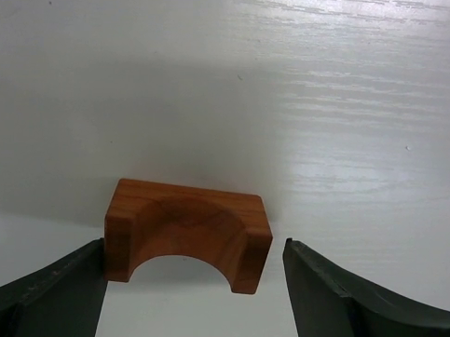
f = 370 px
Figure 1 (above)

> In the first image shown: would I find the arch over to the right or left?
Left
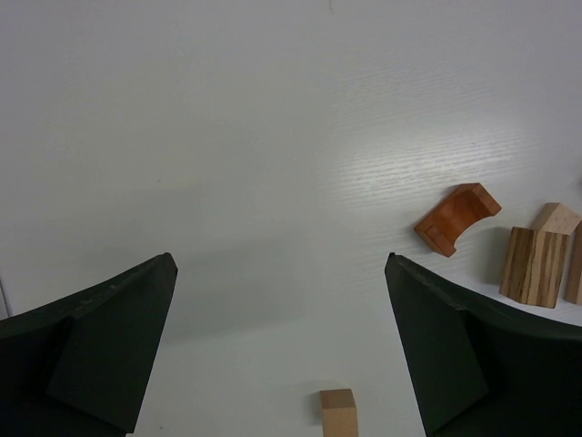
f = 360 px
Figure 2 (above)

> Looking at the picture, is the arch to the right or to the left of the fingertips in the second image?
Right
